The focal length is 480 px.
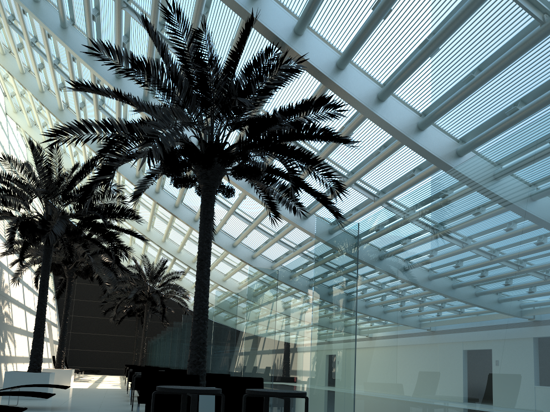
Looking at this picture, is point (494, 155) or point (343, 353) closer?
point (494, 155)

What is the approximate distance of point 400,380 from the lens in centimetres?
404

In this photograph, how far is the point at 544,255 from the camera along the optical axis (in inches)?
114

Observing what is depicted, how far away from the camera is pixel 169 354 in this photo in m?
20.3

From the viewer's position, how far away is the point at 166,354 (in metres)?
20.3

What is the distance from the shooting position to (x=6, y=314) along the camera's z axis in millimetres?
17541

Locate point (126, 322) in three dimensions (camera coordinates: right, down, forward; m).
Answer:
(-11.32, 8.78, 35.77)

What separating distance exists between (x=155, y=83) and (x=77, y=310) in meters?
31.2

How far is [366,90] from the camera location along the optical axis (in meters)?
9.55

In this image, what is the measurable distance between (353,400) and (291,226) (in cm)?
1150

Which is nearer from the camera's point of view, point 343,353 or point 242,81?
point 343,353

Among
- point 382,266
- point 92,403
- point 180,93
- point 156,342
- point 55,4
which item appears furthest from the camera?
point 156,342

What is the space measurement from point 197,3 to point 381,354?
8.26m

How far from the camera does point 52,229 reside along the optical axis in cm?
1237

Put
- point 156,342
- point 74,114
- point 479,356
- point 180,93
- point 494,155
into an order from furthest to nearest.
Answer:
point 156,342 → point 74,114 → point 180,93 → point 494,155 → point 479,356

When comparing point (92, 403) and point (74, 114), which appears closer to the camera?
point (92, 403)

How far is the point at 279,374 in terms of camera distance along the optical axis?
7.10 metres

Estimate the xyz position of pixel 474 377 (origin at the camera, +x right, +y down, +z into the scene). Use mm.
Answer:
(1395, 1185, 3205)

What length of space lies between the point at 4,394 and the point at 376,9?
8017 millimetres

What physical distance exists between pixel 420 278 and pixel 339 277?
119 cm

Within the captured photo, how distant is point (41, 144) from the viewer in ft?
83.6

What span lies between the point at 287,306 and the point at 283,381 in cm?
113

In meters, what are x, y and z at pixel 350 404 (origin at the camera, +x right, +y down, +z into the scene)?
(0.78, 2.04, 4.72)
